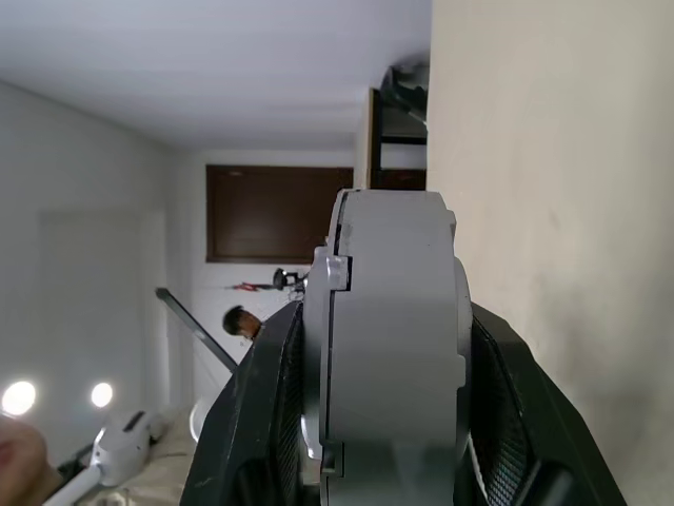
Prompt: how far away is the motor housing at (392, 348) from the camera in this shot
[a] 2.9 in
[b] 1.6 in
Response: a

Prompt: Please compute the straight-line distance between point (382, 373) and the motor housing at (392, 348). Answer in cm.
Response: 0.5 cm

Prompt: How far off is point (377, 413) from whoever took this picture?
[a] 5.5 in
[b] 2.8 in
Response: b

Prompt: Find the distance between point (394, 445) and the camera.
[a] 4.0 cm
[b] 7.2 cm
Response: b

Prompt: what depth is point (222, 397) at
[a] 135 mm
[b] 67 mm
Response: b

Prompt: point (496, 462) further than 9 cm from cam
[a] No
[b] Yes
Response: a

